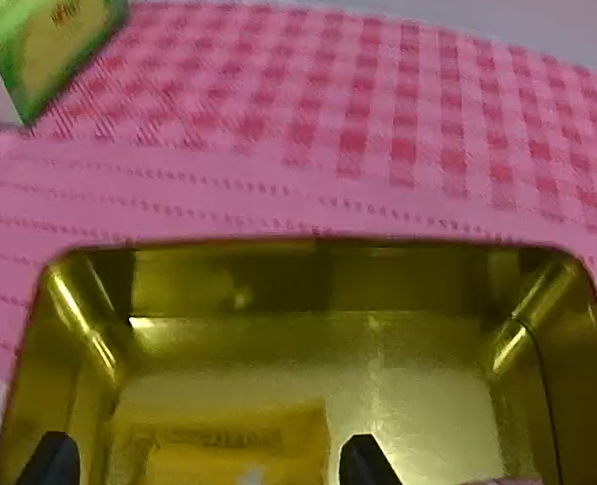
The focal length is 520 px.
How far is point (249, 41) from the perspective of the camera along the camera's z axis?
31.4 centimetres

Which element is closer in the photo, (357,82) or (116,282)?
(116,282)

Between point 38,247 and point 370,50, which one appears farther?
point 370,50

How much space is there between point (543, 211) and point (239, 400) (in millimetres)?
170

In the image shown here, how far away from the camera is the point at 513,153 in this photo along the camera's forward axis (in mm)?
258

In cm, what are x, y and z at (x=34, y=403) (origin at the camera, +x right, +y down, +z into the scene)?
(-7.4, 4.5, 12.8)

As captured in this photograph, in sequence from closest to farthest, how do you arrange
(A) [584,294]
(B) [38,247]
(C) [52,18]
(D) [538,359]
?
(A) [584,294] → (D) [538,359] → (B) [38,247] → (C) [52,18]

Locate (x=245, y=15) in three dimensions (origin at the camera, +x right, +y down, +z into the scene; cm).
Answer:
(-3.1, -15.9, 33.7)

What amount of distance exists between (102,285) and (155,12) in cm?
26.6

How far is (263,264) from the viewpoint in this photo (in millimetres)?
159

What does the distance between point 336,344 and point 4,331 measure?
0.437ft

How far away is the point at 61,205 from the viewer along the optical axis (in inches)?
8.92

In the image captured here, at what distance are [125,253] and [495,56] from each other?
283 mm

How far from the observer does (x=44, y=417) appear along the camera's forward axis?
13.1 cm

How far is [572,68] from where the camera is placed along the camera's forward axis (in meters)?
0.321

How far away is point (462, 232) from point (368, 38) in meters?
0.163

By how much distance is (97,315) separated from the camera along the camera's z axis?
0.163m

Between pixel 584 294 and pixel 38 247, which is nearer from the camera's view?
pixel 584 294

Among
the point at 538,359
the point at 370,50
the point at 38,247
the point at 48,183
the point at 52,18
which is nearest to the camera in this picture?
the point at 538,359

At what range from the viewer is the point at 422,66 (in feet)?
0.994

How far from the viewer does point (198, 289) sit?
167mm

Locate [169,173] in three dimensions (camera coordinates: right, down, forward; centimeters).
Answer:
(-6.0, -3.3, 23.9)
